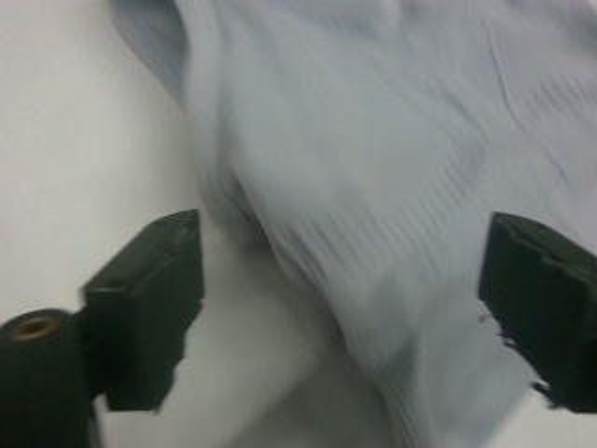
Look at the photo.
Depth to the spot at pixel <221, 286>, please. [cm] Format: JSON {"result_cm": 16.5}
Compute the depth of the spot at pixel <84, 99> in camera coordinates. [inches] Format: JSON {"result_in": 8.3}
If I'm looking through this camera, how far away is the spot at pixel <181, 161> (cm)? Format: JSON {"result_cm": 19.6}
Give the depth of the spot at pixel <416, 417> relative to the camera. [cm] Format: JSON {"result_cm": 13.8}
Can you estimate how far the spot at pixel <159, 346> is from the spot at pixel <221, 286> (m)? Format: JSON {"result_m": 0.094}
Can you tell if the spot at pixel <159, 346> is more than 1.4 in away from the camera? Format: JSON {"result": true}
